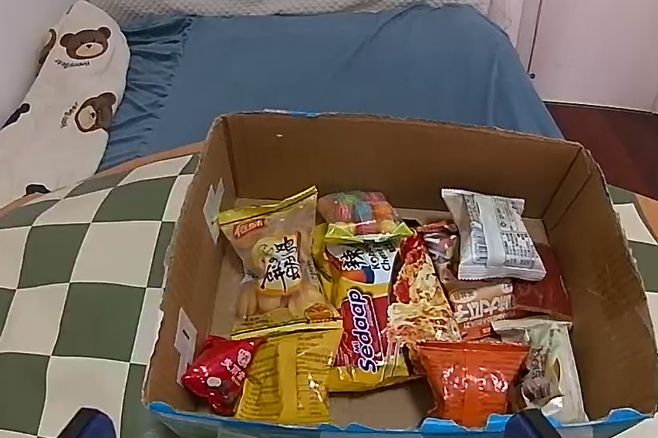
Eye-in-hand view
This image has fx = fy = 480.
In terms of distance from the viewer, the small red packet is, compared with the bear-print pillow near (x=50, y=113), closer.
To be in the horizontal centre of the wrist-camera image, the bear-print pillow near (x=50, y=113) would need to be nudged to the right.
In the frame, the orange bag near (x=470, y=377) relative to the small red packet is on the right.
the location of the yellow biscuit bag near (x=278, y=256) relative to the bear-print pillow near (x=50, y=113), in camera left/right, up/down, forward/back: 678 mm to the right, 416 mm down and 751 mm back
